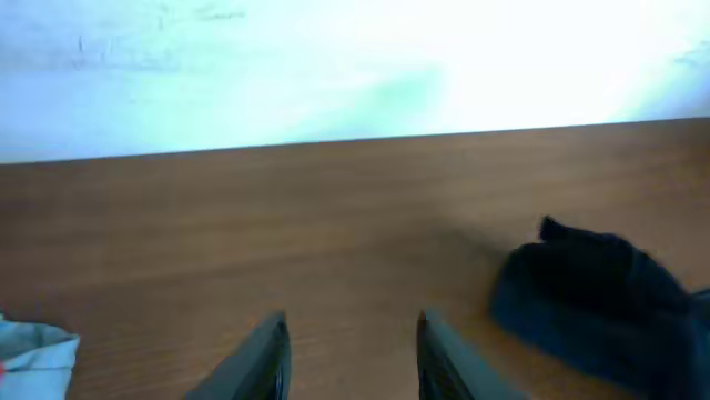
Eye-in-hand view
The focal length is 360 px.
How far does the camera sit from the pale cloth at (32,347)?
A) 425 mm B) 267 mm
Answer: B)
How far does the camera sit from the surface at (656,178)?
A) 262 mm B) 392 mm C) 586 mm
Answer: C)
How far does the camera sit from the surface at (294,98)?
A) 245 mm B) 397 mm
Answer: B)
How far does the camera sit from the surface at (307,326)?
A) 175 mm B) 348 mm
Answer: B)
How far does the camera sit from the surface at (148,93)?
A) 196 mm B) 1039 mm C) 342 mm D) 596 mm
Answer: C)
How far does the camera sit from the surface at (275,248)?
A) 1274 mm B) 698 mm C) 2327 mm D) 382 mm
Answer: D)
Depth of the surface at (381,357) from the viewer?
A) 347 mm B) 908 mm C) 561 mm D) 1467 mm
Answer: A)
What's the depth of the surface at (253,50) in this frame?
A) 214 mm B) 333 mm
Answer: B)
